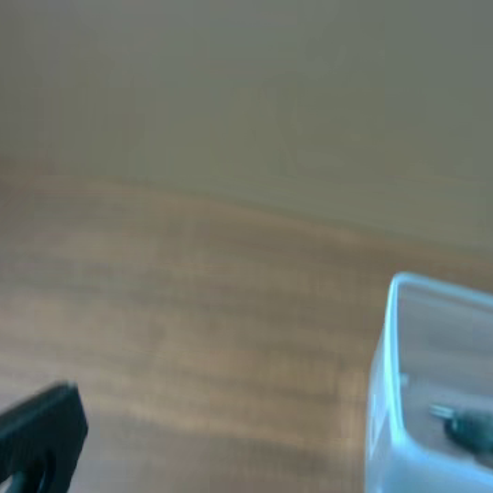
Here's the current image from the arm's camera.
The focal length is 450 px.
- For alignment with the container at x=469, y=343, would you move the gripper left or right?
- right
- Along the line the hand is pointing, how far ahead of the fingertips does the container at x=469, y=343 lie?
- roughly 269 mm
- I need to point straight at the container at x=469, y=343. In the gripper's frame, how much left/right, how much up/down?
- right 161 mm; down 194 mm
